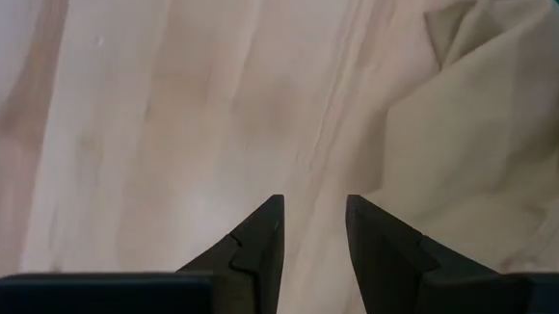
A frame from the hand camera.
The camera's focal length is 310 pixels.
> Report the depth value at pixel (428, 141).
Approximately 16.8 cm.
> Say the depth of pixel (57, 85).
It's 15.8 cm away.
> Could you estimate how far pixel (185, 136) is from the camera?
It's 17.7 cm away.
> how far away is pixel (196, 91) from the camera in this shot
It's about 17.3 cm away.
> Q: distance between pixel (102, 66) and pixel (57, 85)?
About 2.3 cm apart.
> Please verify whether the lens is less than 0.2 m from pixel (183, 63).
Yes
